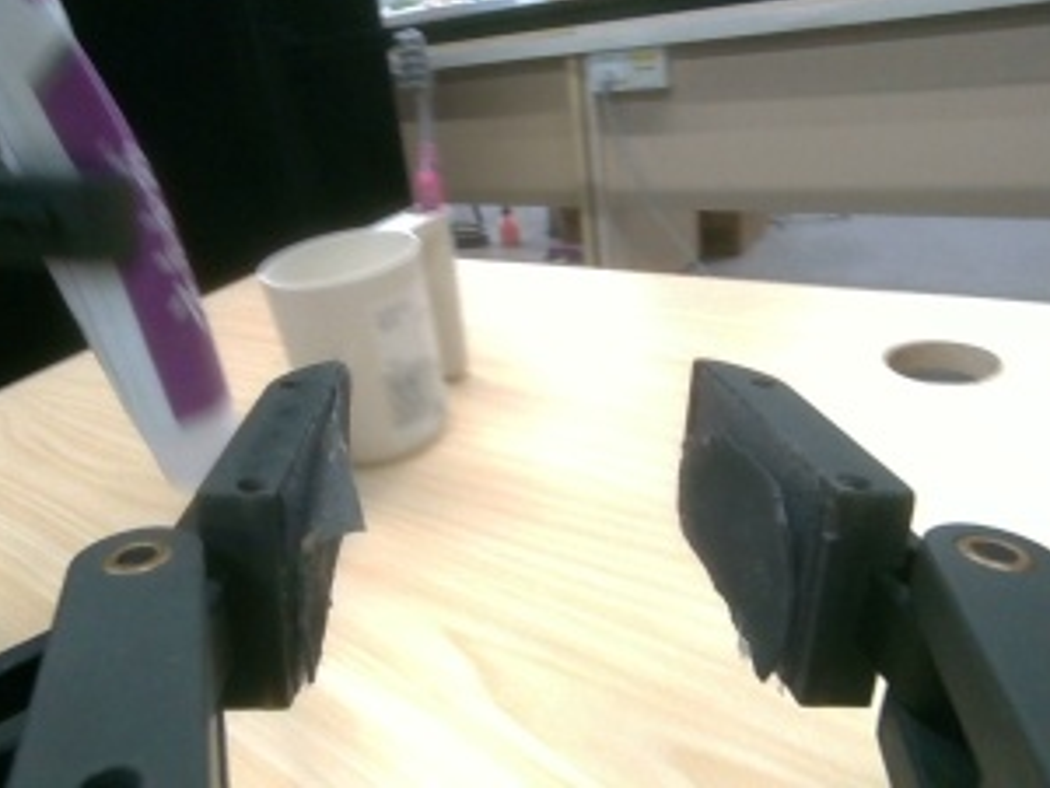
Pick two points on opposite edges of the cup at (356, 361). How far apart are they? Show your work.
True size ≈ 11.8 cm
Edges: (333, 233), (374, 460)
Size in pixels = sqrt((374 - 333)^2 + (460 - 233)^2) = 231 px
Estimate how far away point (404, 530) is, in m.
0.32
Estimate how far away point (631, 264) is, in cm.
191.2
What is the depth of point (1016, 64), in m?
1.24
